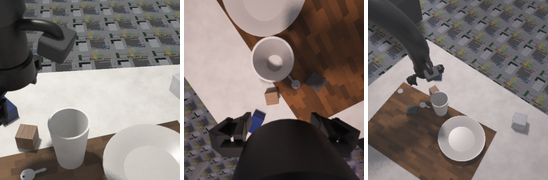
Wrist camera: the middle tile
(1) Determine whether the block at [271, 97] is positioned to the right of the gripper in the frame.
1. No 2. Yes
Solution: 1
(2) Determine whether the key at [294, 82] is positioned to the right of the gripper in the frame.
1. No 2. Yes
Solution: 2
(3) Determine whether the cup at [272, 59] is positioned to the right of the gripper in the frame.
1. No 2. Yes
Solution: 1
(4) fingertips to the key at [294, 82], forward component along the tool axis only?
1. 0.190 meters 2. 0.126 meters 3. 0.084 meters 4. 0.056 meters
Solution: 2
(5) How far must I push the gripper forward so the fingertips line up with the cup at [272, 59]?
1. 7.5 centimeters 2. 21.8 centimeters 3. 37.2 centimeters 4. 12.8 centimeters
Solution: 4
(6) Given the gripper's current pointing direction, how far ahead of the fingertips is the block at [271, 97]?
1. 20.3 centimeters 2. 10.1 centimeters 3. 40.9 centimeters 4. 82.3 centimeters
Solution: 2
